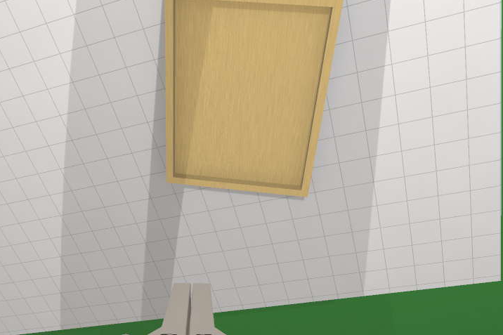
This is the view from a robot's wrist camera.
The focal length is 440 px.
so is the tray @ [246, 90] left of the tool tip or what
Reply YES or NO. NO
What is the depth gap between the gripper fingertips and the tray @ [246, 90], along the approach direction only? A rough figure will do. approx. 236 mm
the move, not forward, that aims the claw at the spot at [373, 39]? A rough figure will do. right: 139 mm, up: 102 mm
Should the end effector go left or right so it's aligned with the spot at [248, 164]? right
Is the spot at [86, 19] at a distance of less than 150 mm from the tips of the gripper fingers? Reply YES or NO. NO
